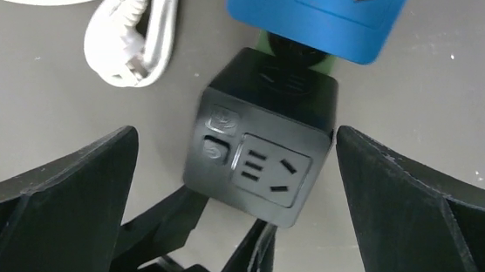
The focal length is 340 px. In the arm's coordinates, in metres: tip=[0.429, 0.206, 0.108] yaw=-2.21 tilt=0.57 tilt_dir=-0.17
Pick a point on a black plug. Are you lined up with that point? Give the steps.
Black plug: at (261, 143)
Going straight down, the gripper lands at: (236, 132)
Error right in the image: about 0.011 m
Error up in the image: about -0.003 m
Image right, in the arm's axes = (cos(yaw), sin(yaw)) = (cos(-2.21), sin(-2.21)) = (-0.597, -0.803)
Image up, in the arm's axes = (-sin(yaw), cos(yaw)) = (0.803, -0.597)
Move = error right * image right + error up * image up = 0.011 * (-0.597, -0.803) + (-0.003) * (0.803, -0.597) = (-0.009, -0.007) m
Target = tip + move = (0.429, 0.206) + (-0.009, -0.007) = (0.420, 0.199) m
Length of the move = sqrt((-0.009)^2 + (-0.007)^2) = 0.011 m
Lined up (within 0.02 m)? 0.011 < 0.02, so yes
